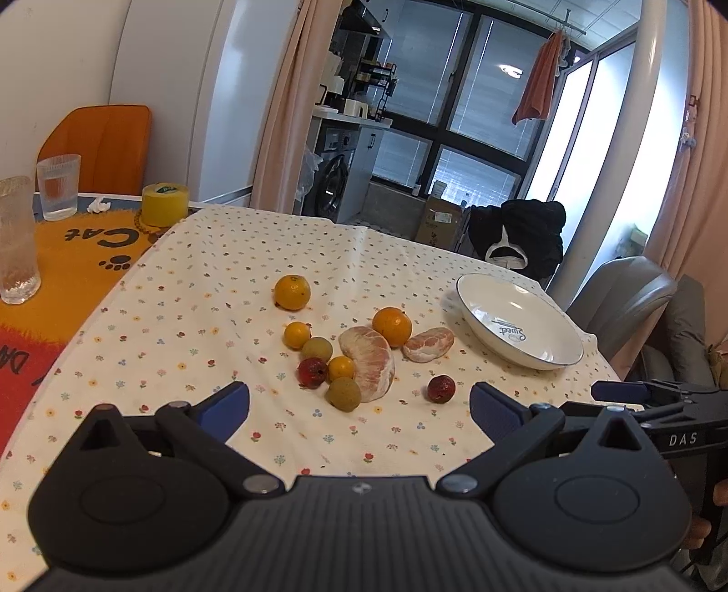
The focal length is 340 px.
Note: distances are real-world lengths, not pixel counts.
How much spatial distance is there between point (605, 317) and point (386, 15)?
243.4cm

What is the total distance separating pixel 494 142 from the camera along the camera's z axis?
247.6cm

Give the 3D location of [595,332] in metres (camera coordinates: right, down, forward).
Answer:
(0.924, 0.111, 1.098)

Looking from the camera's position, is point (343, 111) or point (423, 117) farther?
point (423, 117)

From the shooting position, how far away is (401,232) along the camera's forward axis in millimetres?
2944

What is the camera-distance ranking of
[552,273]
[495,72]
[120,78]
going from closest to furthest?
[120,78], [552,273], [495,72]

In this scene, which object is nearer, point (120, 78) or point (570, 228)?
point (120, 78)

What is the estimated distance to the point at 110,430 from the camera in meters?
0.069

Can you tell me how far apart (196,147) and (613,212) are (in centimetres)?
156.5

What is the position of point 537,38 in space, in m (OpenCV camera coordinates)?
(1.501, -2.258, 1.904)

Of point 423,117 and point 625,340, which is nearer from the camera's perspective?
point 625,340

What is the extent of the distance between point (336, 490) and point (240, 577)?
0.086 feet

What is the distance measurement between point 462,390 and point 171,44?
3.867ft

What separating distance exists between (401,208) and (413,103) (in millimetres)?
967

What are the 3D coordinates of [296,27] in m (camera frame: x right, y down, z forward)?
(-0.234, -1.012, 0.913)

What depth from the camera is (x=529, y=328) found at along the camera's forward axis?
467 mm

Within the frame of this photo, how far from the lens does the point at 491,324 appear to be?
1.473ft

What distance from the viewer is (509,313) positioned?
1.595 feet

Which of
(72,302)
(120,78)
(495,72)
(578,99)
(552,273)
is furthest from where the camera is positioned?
(495,72)

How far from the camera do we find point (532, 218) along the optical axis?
49.04 inches

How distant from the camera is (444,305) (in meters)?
0.468

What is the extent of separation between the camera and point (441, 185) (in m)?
2.734
